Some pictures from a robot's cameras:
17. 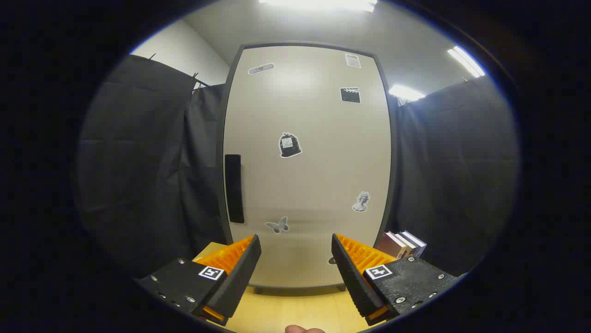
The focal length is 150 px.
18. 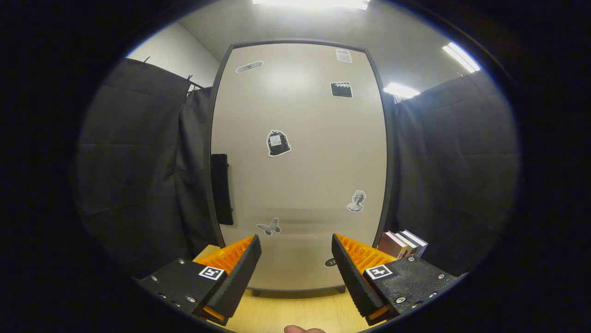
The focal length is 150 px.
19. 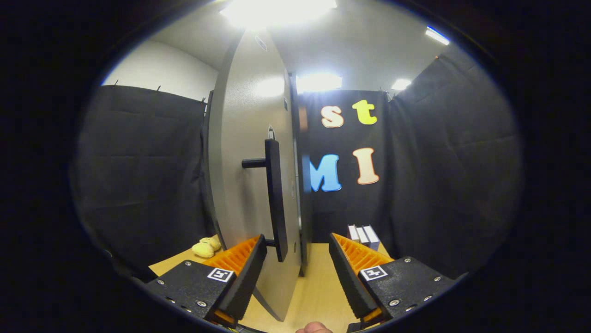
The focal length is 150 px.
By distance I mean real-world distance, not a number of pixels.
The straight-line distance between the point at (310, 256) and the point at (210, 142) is 78 cm.
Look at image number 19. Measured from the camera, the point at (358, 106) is 98 cm away.
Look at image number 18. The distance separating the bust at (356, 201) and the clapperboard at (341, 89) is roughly 26 cm.
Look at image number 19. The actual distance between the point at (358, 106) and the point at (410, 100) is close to 41 cm.
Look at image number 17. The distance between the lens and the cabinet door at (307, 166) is 28 cm.
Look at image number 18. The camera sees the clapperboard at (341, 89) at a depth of 25 cm.
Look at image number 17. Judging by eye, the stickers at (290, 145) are 27 cm from the camera.
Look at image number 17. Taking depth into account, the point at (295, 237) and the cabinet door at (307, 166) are 17 cm apart.
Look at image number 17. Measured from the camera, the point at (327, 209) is 29 cm away.
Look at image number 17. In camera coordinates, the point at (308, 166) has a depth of 28 cm.
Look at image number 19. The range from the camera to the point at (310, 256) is 67 cm.
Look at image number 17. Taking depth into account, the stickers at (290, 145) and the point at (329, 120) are 9 cm apart.
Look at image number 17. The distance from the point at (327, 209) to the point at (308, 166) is 11 cm.
